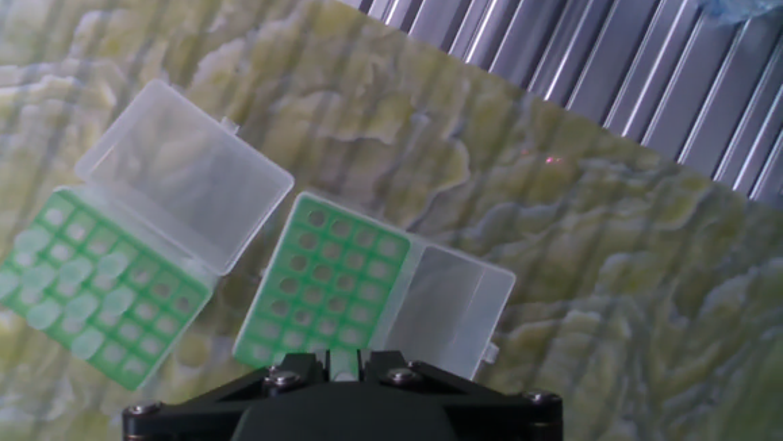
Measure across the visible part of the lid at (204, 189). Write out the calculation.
True size ~ 15.3 cm
Endpoints: (113, 124), (258, 229)
Apparent size = sqrt((258 - 113)**2 + (229 - 124)**2) = 179 px
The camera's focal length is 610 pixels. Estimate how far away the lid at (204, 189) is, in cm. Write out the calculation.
Distance = focal length * true size / apparent size = 610 * 15.3 / 179 = 52.1 cm
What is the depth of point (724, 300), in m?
0.58
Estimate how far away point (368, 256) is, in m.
0.42
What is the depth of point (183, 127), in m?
0.53
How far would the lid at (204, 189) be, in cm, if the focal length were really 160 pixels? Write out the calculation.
Distance = focal length * true size / apparent size = 160 * 15.3 / 179 = 13.7 cm
